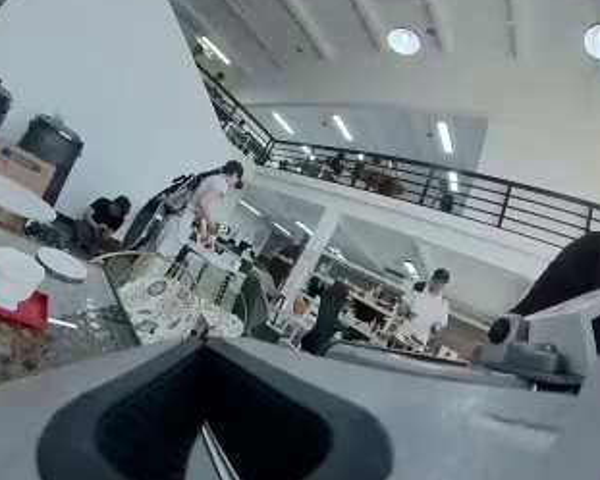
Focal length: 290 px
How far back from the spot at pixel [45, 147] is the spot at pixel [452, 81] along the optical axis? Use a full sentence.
The spot at pixel [452, 81] sits deeper in the scene than the spot at pixel [45, 147], by 287 centimetres.
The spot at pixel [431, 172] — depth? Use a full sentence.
The depth of the spot at pixel [431, 172] is 475 centimetres.
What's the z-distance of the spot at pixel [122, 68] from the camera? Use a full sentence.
From where the picture was taken, the spot at pixel [122, 68] is about 256 centimetres away.
